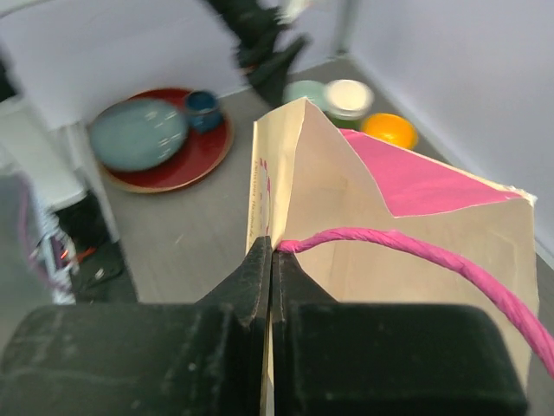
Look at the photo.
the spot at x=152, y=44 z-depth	73.3 cm.
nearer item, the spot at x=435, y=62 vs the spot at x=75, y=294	The spot at x=75, y=294.
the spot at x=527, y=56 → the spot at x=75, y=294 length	86.9 cm.
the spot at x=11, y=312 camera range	57.5 cm.
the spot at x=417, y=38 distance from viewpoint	73.4 cm.
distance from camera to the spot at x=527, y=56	55.7 cm.
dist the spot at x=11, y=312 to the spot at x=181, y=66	61.1 cm.
